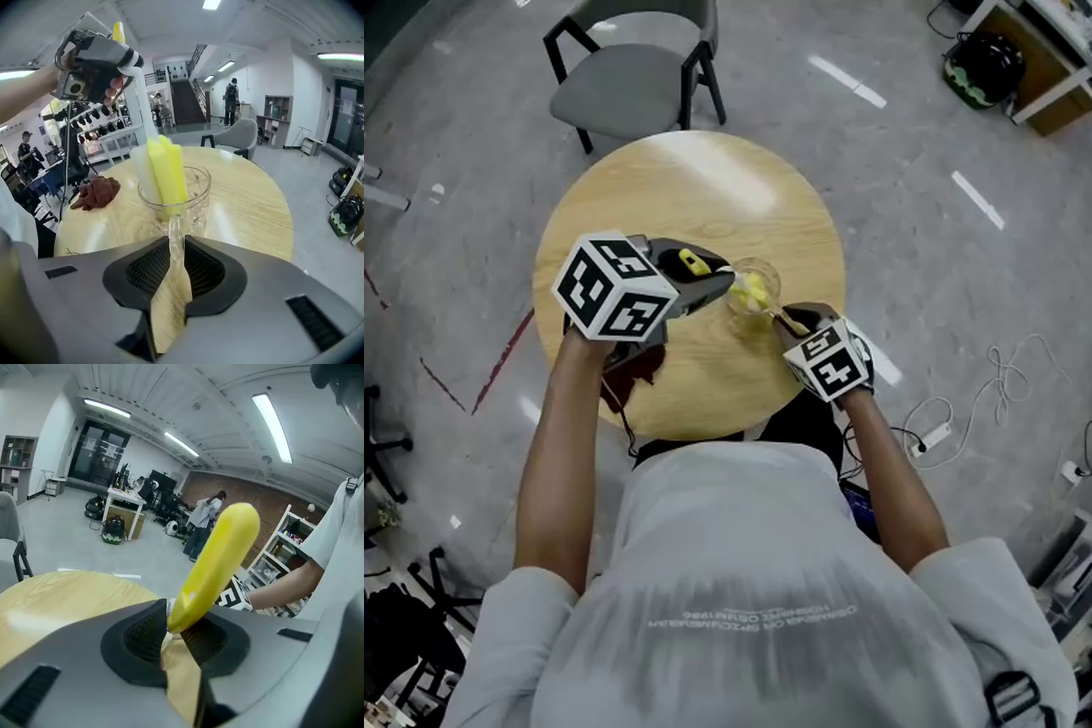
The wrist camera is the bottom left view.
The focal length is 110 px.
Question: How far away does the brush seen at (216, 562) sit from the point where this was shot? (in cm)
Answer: Approximately 5.9 cm.

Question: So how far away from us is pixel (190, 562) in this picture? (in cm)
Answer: Approximately 252.4 cm.

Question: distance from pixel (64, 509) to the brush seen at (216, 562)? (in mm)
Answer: Approximately 3038 mm.

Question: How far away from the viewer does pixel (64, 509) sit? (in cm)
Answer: Approximately 163.5 cm.

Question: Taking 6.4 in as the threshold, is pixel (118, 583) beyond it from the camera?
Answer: Yes.

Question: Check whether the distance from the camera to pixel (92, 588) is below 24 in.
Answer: Yes.

